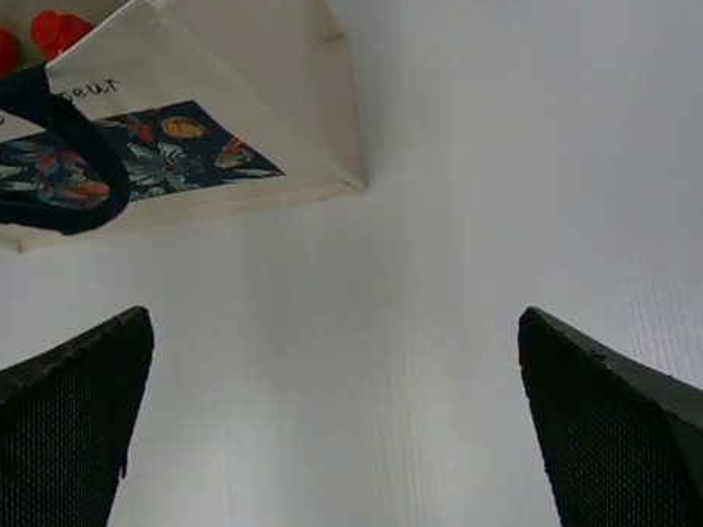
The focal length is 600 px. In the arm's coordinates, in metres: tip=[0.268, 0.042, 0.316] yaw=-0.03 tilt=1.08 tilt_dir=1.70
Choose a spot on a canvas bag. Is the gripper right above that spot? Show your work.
Canvas bag: at (210, 75)
Where the gripper would land: (457, 334)
Error right in the image ≈ -0.095 m
Error up in the image ≈ 0.120 m
Image right, in the arm's axes = (cos(yaw), sin(yaw)) = (cos(-0.03), sin(-0.03)) = (1.000, -0.030)
Image up, in the arm's axes = (-sin(yaw), cos(yaw)) = (0.030, 1.000)
Move = error right × image right + error up × image up = -0.095 × (1.000, -0.030) + 0.120 × (0.030, 1.000) = (-0.091, 0.123) m
New position = tip + move = (0.268, 0.042) + (-0.091, 0.123) = (0.177, 0.165) m
Distance to move = √((-0.091)² + 0.123²) = 0.153 m
Lined up (within 0.02 m)? 0.153 ≥ 0.02, so no
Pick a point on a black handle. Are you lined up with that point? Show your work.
Black handle: at (26, 104)
Where the gripper would land: (457, 334)
Error right in the image ≈ -0.153 m
Error up in the image ≈ 0.091 m
Image right, in the arm's axes = (cos(yaw), sin(yaw)) = (cos(-0.03), sin(-0.03)) = (1.000, -0.030)
Image up, in the arm's axes = (-sin(yaw), cos(yaw)) = (0.030, 1.000)
Move = error right × image right + error up × image up = -0.153 × (1.000, -0.030) + 0.091 × (0.030, 1.000) = (-0.150, 0.096) m
New position = tip + move = (0.268, 0.042) + (-0.150, 0.096) = (0.118, 0.138) m
Distance to move = √((-0.150)² + 0.096²) = 0.178 m
Lined up (within 0.02 m)? 0.178 ≥ 0.02, so no
